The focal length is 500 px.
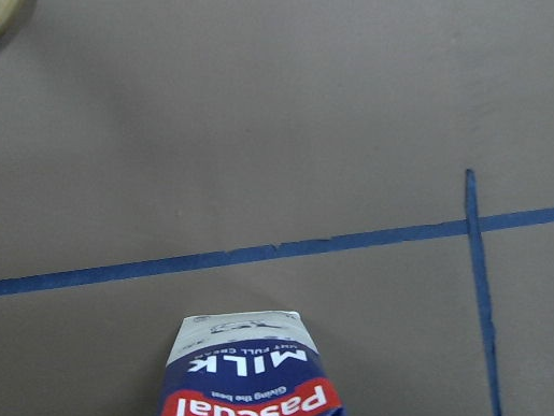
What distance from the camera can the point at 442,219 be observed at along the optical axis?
1.114 ft

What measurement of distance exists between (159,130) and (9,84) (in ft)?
0.327

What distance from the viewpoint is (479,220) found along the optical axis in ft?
1.121

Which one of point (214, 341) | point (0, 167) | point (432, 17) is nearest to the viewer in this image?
point (214, 341)

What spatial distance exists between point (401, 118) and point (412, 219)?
6.8 centimetres

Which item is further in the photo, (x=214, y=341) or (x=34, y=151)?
(x=34, y=151)

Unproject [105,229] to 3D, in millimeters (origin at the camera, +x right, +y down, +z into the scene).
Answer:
(-110, 14, 319)

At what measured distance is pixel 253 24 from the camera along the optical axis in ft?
1.075

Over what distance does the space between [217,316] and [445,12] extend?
9.96 inches

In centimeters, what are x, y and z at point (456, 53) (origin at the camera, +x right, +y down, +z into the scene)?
(12.1, -10.5, 34.0)

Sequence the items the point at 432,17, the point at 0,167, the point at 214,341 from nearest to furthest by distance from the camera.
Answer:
the point at 214,341, the point at 0,167, the point at 432,17

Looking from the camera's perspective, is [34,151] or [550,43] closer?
[34,151]

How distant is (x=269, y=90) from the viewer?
12.94 inches

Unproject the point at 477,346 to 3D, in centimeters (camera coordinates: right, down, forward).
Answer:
(13.4, 9.3, 34.2)

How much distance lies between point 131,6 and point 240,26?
7.1 centimetres

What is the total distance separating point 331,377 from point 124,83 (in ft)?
0.774

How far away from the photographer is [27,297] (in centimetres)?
31.4

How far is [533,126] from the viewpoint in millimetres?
345

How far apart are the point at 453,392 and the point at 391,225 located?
0.394 feet

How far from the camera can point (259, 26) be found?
328 millimetres

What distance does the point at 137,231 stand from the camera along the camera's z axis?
1.052ft

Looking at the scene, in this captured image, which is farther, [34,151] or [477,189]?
[477,189]

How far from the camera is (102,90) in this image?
31.9 centimetres
